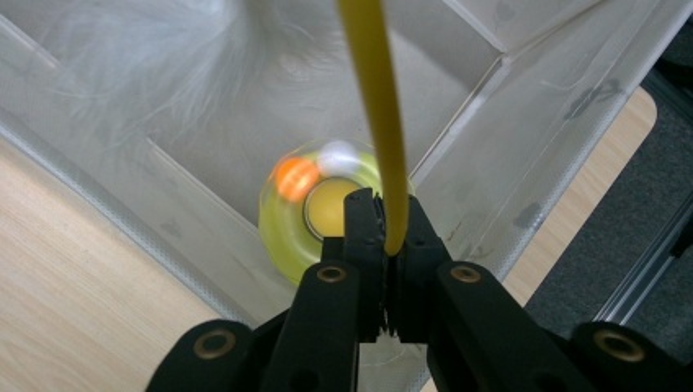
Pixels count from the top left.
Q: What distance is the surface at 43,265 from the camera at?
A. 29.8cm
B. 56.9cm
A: A
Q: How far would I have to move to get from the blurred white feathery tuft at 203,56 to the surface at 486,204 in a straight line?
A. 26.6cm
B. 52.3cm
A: A
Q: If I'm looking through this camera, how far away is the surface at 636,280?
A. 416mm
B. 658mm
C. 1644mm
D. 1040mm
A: D
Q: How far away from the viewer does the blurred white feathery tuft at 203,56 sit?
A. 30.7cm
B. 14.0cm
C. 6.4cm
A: A
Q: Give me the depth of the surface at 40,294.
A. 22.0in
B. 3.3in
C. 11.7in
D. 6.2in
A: C
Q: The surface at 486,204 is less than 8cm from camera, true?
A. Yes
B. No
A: B
